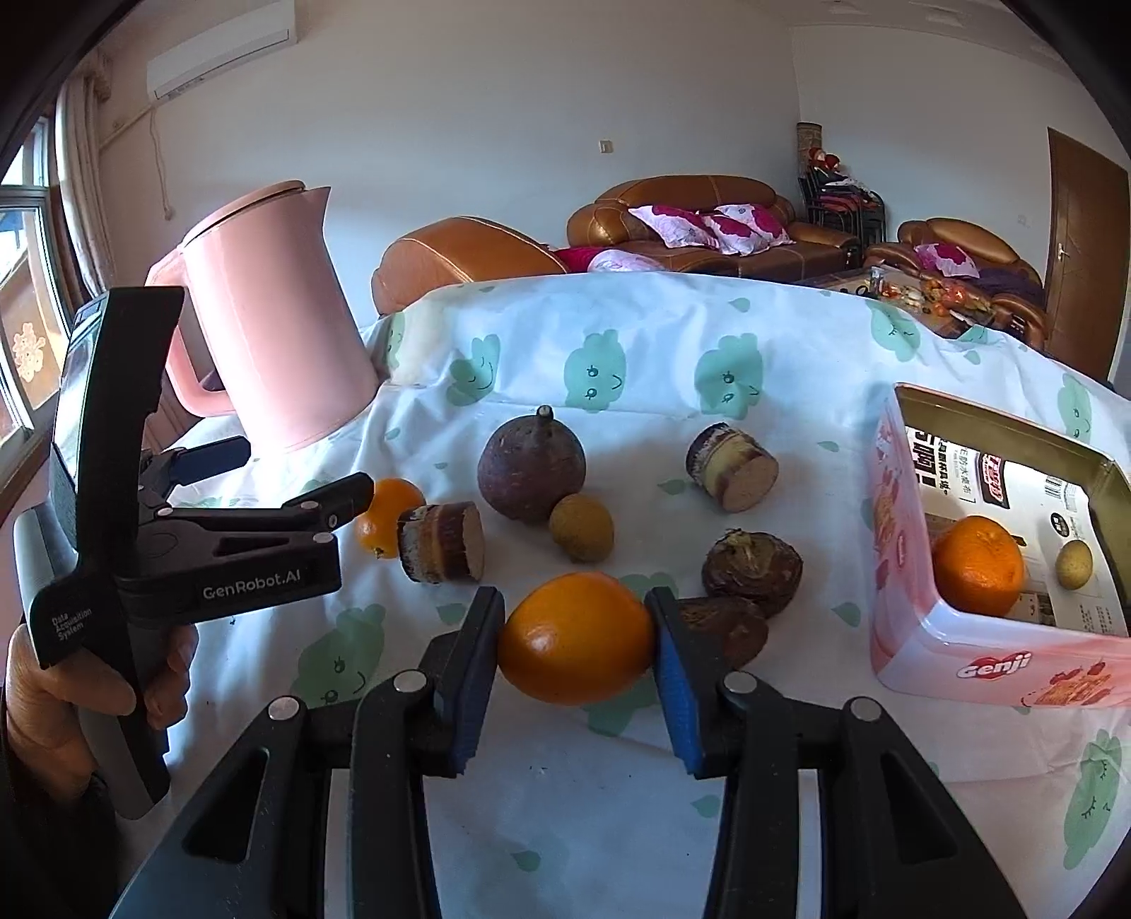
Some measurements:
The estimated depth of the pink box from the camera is 9.5 centimeters.
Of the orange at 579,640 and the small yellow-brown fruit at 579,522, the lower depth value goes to the orange.
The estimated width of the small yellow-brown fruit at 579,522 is 2.6 centimeters.
